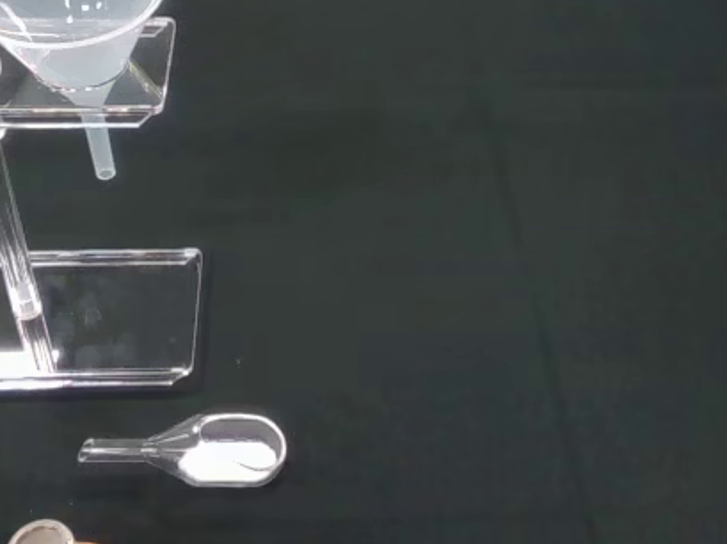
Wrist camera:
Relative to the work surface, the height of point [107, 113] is 18.1 cm.
